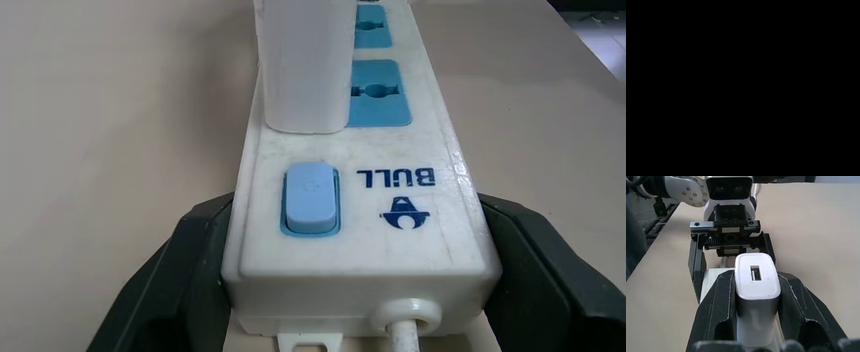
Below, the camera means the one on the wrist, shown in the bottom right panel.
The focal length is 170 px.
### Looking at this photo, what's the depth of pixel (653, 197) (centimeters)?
26.6 centimeters

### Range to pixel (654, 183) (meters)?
0.241 meters

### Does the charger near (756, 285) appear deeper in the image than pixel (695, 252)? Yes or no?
no

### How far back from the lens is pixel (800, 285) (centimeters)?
7.6 centimeters

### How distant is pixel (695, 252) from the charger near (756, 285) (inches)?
3.9 inches

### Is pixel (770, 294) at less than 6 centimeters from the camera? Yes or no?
no

